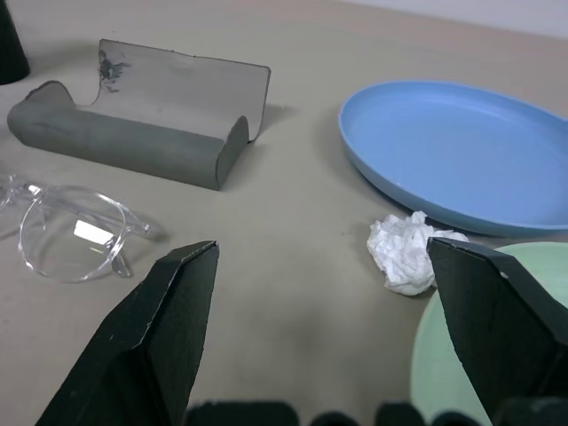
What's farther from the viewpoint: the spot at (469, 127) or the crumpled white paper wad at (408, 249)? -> The spot at (469, 127).
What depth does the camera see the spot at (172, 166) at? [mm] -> 214 mm.
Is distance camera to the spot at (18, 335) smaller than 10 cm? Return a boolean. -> False
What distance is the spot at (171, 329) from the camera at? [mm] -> 68 mm.
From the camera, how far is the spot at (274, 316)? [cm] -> 15.7 cm.
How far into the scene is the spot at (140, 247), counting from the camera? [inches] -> 7.1 in.
